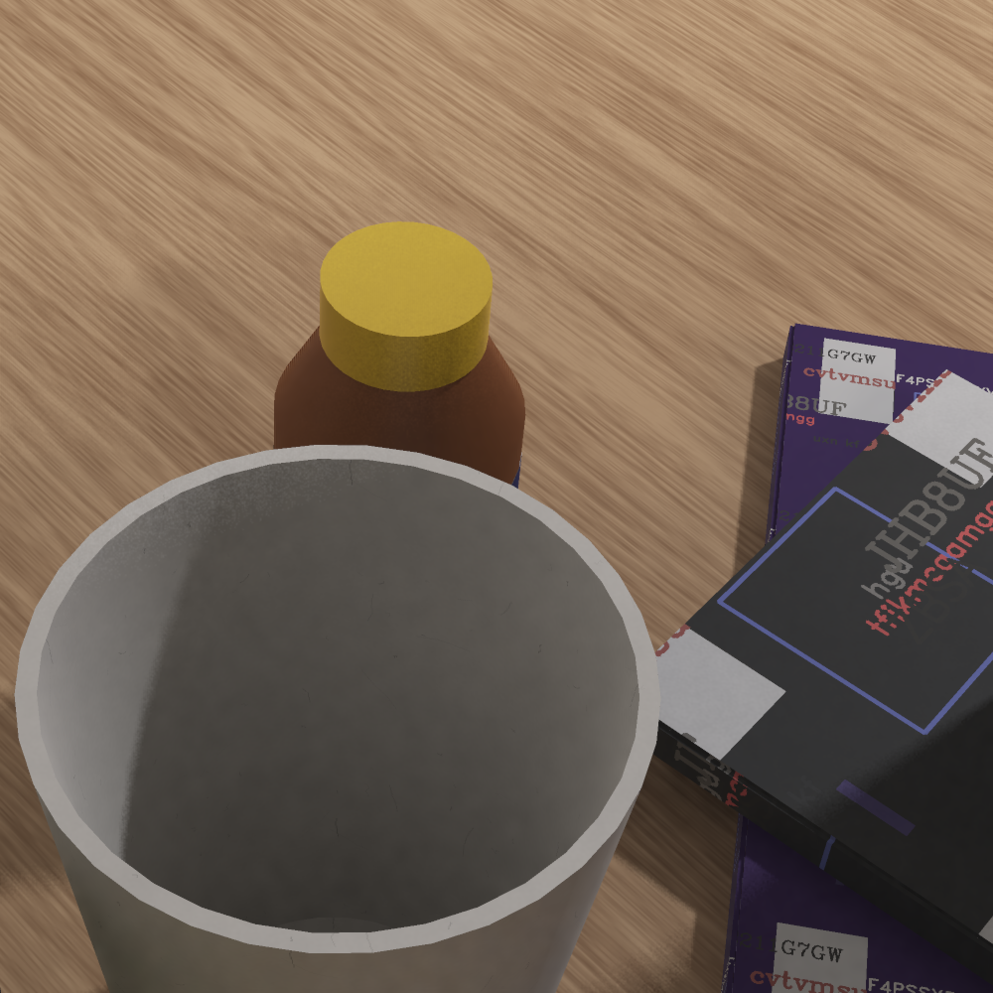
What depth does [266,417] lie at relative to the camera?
0.505 meters

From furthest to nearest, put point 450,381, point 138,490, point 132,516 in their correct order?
1. point 138,490
2. point 450,381
3. point 132,516

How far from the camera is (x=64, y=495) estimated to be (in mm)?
484

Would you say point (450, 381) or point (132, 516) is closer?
point (132, 516)

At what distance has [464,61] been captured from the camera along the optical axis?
601 mm

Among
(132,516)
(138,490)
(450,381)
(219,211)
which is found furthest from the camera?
(219,211)

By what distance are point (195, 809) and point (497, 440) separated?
0.084 meters

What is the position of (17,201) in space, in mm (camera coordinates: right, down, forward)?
(-118, -73, 550)

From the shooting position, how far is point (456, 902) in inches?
15.64

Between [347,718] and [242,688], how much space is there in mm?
20

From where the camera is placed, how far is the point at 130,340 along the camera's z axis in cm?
51.9

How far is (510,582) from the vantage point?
1.139ft

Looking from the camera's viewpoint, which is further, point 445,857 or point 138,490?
point 138,490

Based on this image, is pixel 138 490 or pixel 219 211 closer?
pixel 138 490

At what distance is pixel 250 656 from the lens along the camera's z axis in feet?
1.196

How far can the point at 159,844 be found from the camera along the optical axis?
1.219 feet

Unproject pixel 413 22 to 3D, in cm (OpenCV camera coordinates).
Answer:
(-2.3, -13.0, 61.2)

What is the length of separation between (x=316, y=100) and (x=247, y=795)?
0.253 m

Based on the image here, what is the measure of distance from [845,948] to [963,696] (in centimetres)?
5.9

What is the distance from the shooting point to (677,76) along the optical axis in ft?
1.977

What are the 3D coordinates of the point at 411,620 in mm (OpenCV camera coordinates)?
(-14, 20, 362)

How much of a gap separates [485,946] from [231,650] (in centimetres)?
8.7

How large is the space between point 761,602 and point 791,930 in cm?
7.1
